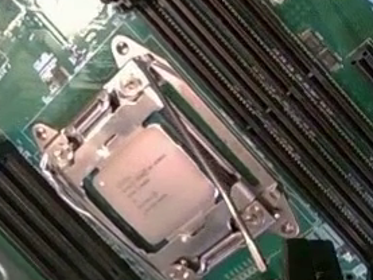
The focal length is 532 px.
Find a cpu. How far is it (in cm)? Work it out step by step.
Pixel: (150, 183)
Edge pixels: (113, 149), (186, 226)
Size in the image = √((186 - 113)² + (226 - 149)²) = 106 px
Physical size ≈ 4.3 cm
Distance from the camera = focal length · physical size / size in the image = 532 · 4.3 / 106 = 21.6 cm
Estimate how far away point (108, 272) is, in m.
0.24
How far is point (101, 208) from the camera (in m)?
0.23
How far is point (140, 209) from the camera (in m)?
0.22
